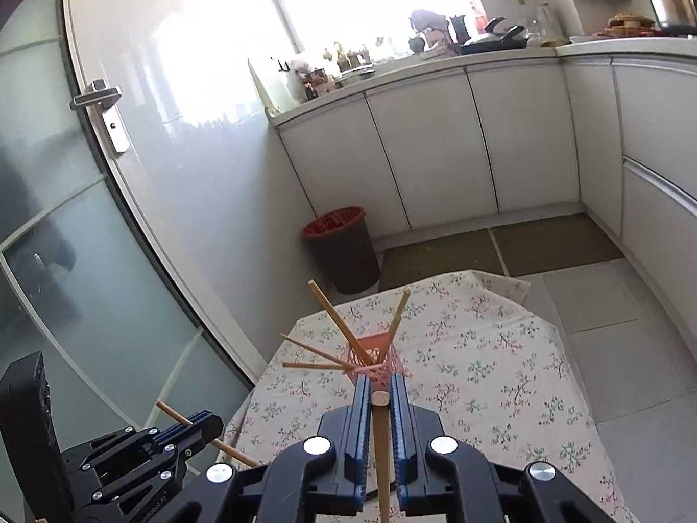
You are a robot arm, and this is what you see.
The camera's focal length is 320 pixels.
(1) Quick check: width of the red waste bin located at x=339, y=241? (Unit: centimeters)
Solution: 22.7 centimeters
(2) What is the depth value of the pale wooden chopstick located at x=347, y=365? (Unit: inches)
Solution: 18.6 inches
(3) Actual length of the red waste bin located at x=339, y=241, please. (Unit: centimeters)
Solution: 37.0 centimeters
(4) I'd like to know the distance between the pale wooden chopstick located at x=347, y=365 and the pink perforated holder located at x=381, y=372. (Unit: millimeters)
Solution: 52 millimeters
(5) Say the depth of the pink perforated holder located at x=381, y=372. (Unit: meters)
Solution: 0.472 meters
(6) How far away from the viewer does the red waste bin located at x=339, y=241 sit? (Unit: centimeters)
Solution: 114.9 centimeters
